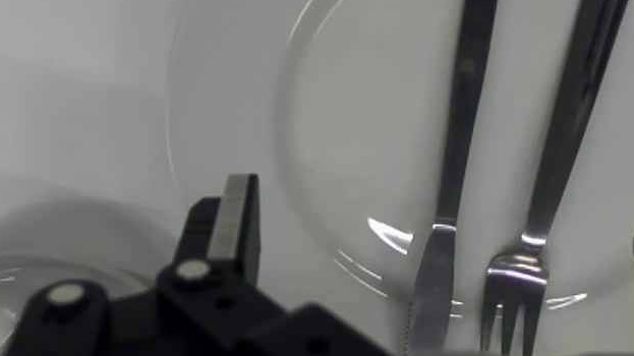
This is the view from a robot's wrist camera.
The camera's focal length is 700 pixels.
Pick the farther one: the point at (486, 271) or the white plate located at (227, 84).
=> Probably the point at (486, 271).
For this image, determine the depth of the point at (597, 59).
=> Depth: 259 mm.
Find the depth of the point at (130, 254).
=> Roughly 323 mm from the viewpoint.
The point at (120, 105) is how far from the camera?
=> Somewhere near 287 mm.
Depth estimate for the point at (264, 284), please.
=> 305 mm, roughly.
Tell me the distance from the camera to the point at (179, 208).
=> Looks like 310 mm.
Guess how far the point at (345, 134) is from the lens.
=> The point at (345, 134) sits about 283 mm away.
